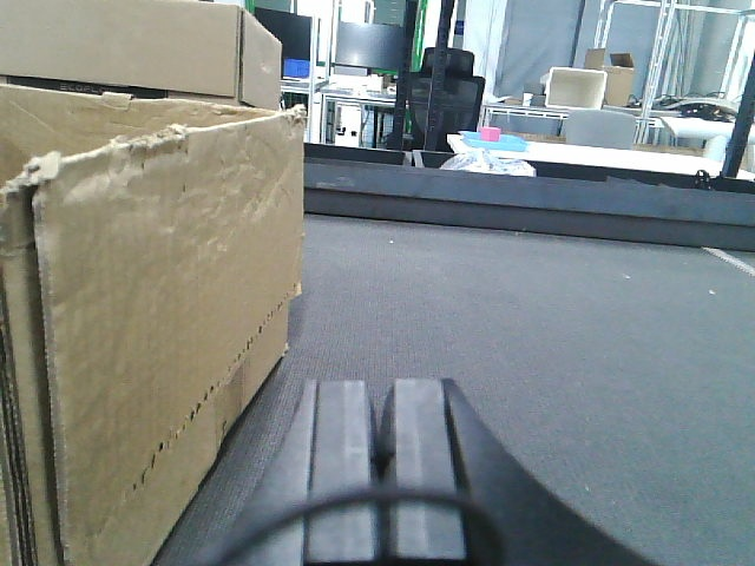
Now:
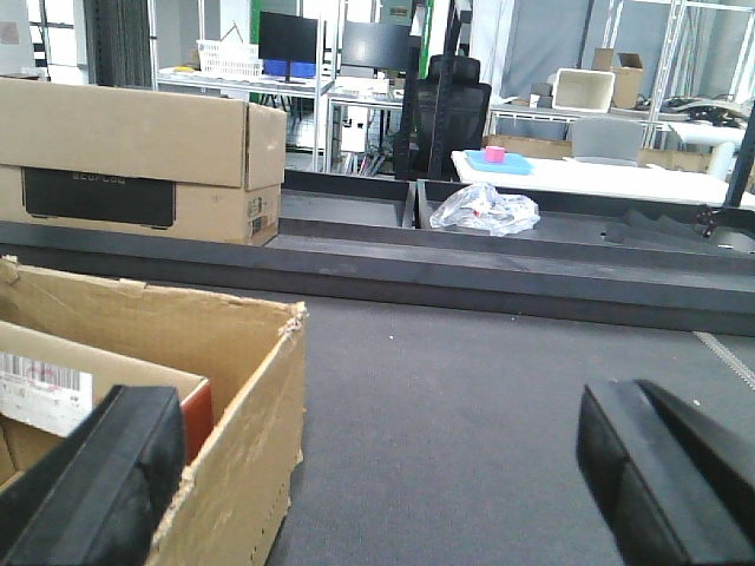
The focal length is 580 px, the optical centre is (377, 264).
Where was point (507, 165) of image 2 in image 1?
[504, 143]
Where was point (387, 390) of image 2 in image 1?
[388, 276]
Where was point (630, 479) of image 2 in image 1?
on the gripper
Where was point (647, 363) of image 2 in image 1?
[656, 266]
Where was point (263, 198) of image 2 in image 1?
hidden
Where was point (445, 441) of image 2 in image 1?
[450, 311]
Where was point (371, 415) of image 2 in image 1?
[371, 292]
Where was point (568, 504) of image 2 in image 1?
[583, 355]
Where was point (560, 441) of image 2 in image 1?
[572, 314]
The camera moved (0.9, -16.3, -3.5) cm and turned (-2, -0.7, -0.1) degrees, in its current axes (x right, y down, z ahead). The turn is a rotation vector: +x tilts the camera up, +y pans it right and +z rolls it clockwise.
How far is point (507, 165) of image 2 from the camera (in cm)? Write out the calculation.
In image 1: (504, 143)
Lens distortion: small
Corrected for the turn = (504, 143) rotated by (2, 0.7, 0.1) degrees = (513, 122)
Parallax in y = 122 - 165 = -43 px
Pixels from centre = 122 - 264 = -142 px
Depth = (focal length * move down - pixels from centre * move ahead) / parallax = (580 * (-16.3) - (-142) * (-3.5)) / (-43) = (-9454 - 497) / (-43) = -9951 / (-43) = 231.4 cm
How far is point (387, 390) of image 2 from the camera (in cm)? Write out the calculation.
In image 1: (388, 276)
Lens distortion: small
Corrected for the turn = (388, 276) rotated by (2, 0.7, 0.1) degrees = (395, 256)
Parallax in y = 256 - 390 = -134 px
Pixels from centre = 256 - 264 = -8 px
Depth = (focal length * move down - pixels from centre * move ahead) / parallax = (580 * (-16.3) - (-8) * (-3.5)) / (-134) = (-9454 - 28) / (-134) = -9482 / (-134) = 70.8 cm
